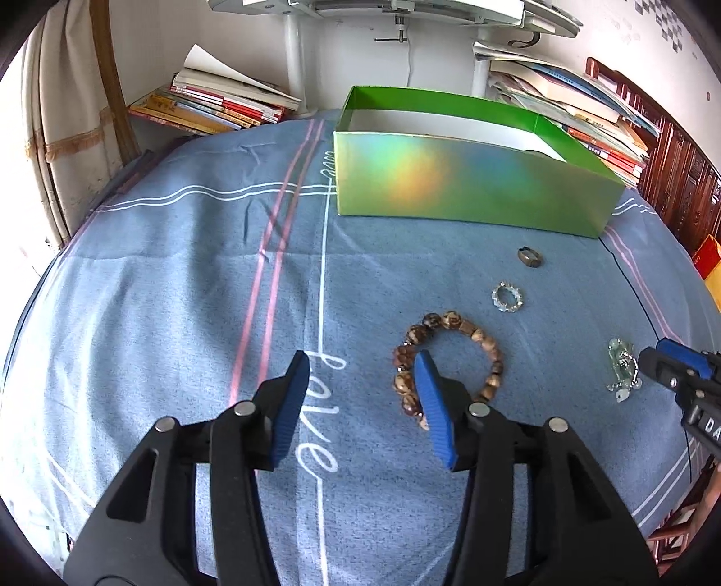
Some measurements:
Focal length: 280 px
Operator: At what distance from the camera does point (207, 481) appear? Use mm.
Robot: 94
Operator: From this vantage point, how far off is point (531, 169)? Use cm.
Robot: 16.8
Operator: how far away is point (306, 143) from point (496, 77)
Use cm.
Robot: 35.3
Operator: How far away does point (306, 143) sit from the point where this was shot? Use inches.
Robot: 12.8
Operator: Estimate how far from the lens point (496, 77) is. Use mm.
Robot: 335
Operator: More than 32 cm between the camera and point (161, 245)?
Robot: no
